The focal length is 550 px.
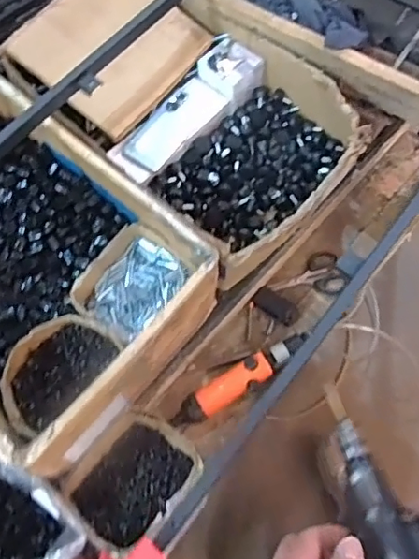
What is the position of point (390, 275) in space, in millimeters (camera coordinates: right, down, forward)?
(486, -23, 1546)

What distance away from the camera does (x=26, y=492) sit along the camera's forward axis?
28.80 inches

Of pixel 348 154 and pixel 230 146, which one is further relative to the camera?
pixel 230 146

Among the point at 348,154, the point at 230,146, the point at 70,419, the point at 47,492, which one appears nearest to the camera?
the point at 70,419

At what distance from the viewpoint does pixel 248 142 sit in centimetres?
93.2

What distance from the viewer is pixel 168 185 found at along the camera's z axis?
2.848 feet

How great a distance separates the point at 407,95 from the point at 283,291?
1.177 ft

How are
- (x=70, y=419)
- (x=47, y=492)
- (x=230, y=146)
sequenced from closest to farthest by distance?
(x=70, y=419) → (x=47, y=492) → (x=230, y=146)

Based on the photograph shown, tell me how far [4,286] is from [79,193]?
0.612ft

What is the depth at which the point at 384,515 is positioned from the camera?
574mm

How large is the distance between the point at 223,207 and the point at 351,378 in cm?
75.3

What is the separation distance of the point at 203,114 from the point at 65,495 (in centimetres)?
59.5

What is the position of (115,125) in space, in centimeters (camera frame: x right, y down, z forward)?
(-15.4, -25.4, 86.3)

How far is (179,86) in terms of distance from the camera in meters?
0.903

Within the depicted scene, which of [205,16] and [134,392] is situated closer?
[134,392]

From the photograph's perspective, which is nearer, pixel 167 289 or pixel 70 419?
pixel 70 419

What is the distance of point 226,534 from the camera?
1397mm

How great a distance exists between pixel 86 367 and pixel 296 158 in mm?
468

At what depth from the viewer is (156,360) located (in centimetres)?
74.8

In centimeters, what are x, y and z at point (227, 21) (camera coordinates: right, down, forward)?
(3.0, -44.3, 89.6)

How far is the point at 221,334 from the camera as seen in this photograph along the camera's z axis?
881 millimetres

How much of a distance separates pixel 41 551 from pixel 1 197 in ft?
1.655

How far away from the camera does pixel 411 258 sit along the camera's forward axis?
161.0 centimetres
